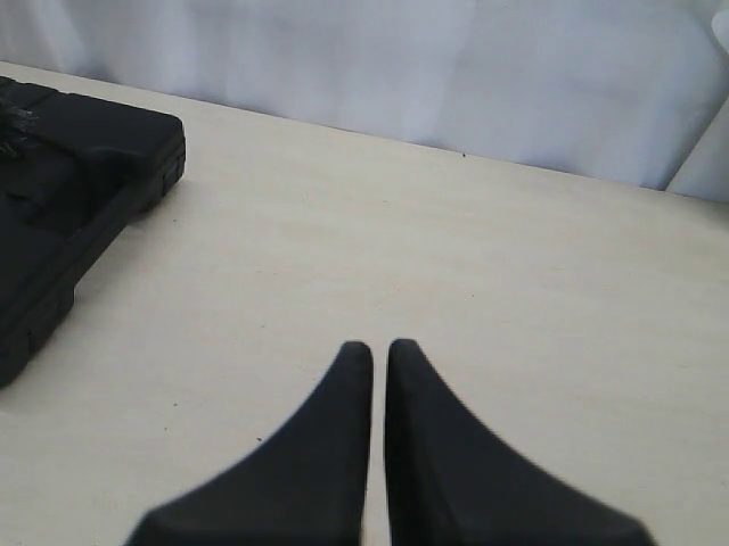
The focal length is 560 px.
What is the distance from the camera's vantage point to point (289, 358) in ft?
1.238

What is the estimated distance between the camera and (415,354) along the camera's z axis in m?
0.106

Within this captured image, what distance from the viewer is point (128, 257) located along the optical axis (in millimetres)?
429

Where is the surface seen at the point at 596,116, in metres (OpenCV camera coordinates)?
(0.283, -0.162, 0.688)

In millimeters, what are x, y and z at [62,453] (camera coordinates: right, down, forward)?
(-156, 105, 293)

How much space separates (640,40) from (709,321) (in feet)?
1.042

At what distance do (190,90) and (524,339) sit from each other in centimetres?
50.7

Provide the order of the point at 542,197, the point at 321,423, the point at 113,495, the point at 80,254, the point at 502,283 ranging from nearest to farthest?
1. the point at 321,423
2. the point at 113,495
3. the point at 80,254
4. the point at 502,283
5. the point at 542,197

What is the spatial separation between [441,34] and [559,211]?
0.242m

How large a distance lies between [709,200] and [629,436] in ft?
1.664

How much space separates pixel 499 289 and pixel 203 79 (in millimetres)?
447

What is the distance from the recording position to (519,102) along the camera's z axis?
2.238 ft

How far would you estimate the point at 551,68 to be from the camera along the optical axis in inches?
25.74

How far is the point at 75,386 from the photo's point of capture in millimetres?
328

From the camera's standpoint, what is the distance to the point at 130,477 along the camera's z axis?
291 mm

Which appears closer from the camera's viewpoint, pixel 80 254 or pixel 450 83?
pixel 80 254

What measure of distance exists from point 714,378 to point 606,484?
17.3 centimetres

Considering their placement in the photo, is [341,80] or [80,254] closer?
[80,254]

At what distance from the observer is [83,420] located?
311mm

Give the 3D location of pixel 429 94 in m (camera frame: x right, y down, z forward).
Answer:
(0.081, -0.189, 0.684)

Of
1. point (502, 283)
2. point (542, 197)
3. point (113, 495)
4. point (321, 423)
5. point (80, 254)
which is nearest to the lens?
point (321, 423)

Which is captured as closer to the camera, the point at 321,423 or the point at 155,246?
the point at 321,423

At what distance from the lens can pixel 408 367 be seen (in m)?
0.101
